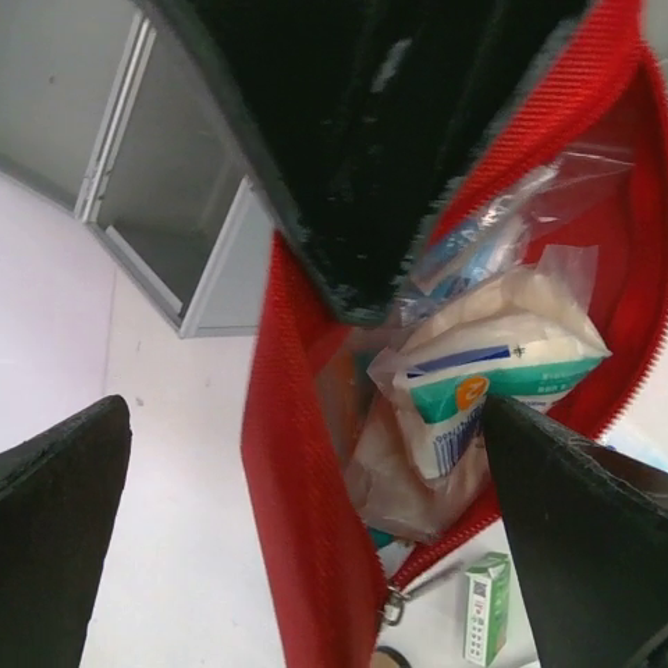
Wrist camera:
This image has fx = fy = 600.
> Estimate how much forward motion is left before the fingertips draw level with the red pouch. (Unit: centimetres) Format: JSON
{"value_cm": 2}
> so is the red pouch left of the tool tip or what
Format: JSON
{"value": false}
